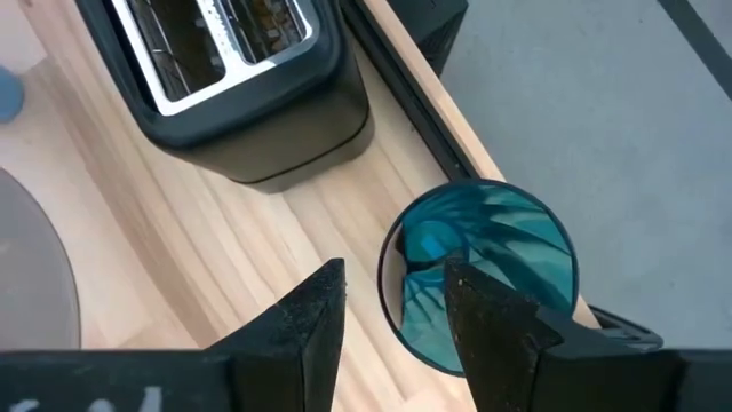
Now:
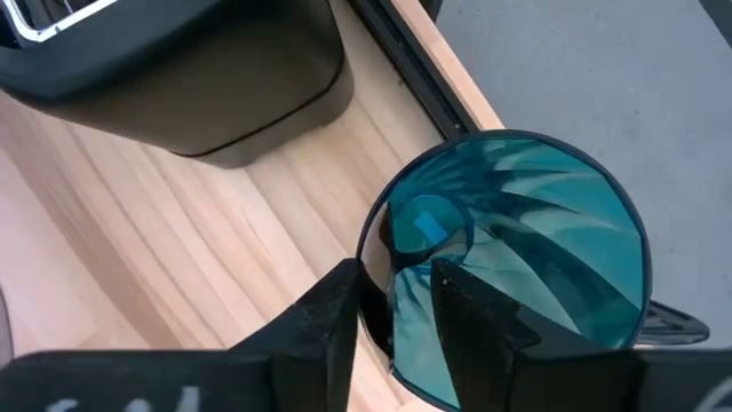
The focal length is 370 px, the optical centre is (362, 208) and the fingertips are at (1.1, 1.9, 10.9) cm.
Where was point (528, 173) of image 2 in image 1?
[513, 208]
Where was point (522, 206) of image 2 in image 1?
[507, 235]
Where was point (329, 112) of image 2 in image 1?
[355, 151]
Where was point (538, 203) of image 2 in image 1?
[519, 233]
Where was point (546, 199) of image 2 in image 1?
[526, 230]
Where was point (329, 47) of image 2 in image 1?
[359, 102]
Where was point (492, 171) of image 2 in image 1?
[483, 204]
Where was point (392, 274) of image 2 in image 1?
[404, 278]
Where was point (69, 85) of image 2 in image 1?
[190, 139]
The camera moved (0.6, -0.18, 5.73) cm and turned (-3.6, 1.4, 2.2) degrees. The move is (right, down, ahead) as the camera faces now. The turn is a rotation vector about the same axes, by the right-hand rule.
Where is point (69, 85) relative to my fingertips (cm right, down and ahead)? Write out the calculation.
In image 1: (190, 139)
Lens distortion: small
With the camera's turn undone = (190, 139) rotated by (3.6, -1.4, -2.2) degrees = (173, 121)
Disparity in x = 173 − 69 = 104 px
Pixels from centre = 173 − 362 = -189 px
Depth = (focal length × move right − pixels from centre × move ahead) / disparity = (370 × 0.6 − (-189) × 5.73) / 104 = (222 − (-1082.97)) / 104 = 1304.97 / 104 = 12.5 cm
Right of the camera = (x − centre x) × depth / focal length = (69 − 362) × 12.5 / 370 = -9.9 cm
Down from the camera = (y − centre y) × depth / focal length = (85 − 208) × 12.5 / 370 = -4.2 cm
From the fingertips = (right, down, depth) − fingertips = (-9.9, -4.2, 12.5) − (1.1, 1.9, 10.9) = (-11.0, -6.1, 1.6) cm
Is that point where the fingertips would close? no
